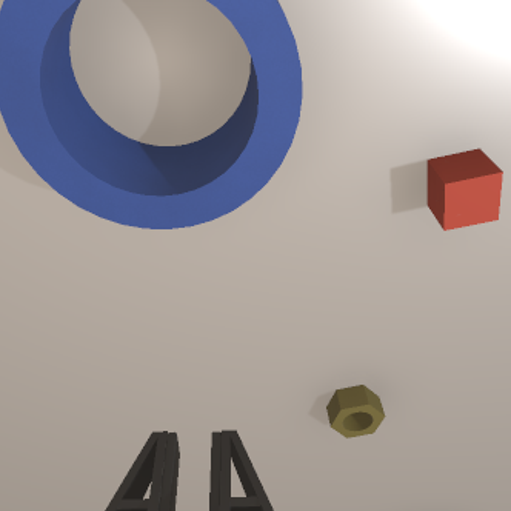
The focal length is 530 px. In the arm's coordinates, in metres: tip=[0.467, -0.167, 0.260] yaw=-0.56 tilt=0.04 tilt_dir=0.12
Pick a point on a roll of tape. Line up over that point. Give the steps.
Roll of tape: pixel (123, 162)
Going straight down, the gripper lands at: (203, 133)
Gap right in the image ~ -0.034 m
Gap up in the image ~ -0.001 m
Image right, in the arm's axes = (cos(yaw), sin(yaw)) = (cos(-0.56), sin(-0.56)) = (0.847, -0.531)
Image up, in the arm's axes = (-sin(yaw), cos(yaw)) = (0.531, 0.847)
Move = gap right * image right + gap up * image up = -0.034 * (0.847, -0.531) + (-0.001) * (0.531, 0.847) = (-0.029, 0.017) m
Target = tip + move = (0.467, -0.167) + (-0.029, 0.017) = (0.438, -0.150) m
Distance to move = sqrt((-0.029)**2 + 0.017**2) = 0.034 m
Lined up before the move (within 0.02 m)? 0.034 >= 0.02, so no
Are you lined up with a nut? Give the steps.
Nut: pixel (354, 402)
Going straight down, the gripper lands at: (203, 133)
Gap right in the image ~ 0.088 m
Gap up in the image ~ -0.181 m
Image right, in the arm's axes = (cos(yaw), sin(yaw)) = (cos(-0.56), sin(-0.56)) = (0.847, -0.531)
Image up, in the arm's axes = (-sin(yaw), cos(yaw)) = (0.531, 0.847)
Move = gap right * image right + gap up * image up = 0.088 * (0.847, -0.531) + (-0.181) * (0.531, 0.847) = (-0.022, -0.200) m
Target = tip + move = (0.467, -0.167) + (-0.022, -0.200) = (0.445, -0.367) m
Distance to move = sqrt((-0.022)**2 + (-0.200)**2) = 0.201 m
Lined up (within 0.02 m)? 0.201 >= 0.02, so no
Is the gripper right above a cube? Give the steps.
Cube: pixel (464, 188)
Going straight down, the gripper lands at: (203, 133)
Gap right in the image ~ 0.117 m
Gap up in the image ~ -0.019 m
Image right, in the arm's axes = (cos(yaw), sin(yaw)) = (cos(-0.56), sin(-0.56)) = (0.847, -0.531)
Image up, in the arm's axes = (-sin(yaw), cos(yaw)) = (0.531, 0.847)
Move = gap right * image right + gap up * image up = 0.117 * (0.847, -0.531) + (-0.019) * (0.531, 0.847) = (0.089, -0.078) m
Target = tip + move = (0.467, -0.167) + (0.089, -0.078) = (0.556, -0.245) m
Distance to move = sqrt(0.089**2 + (-0.078)**2) = 0.118 m
Lined up (within 0.02 m)? 0.118 >= 0.02, so no
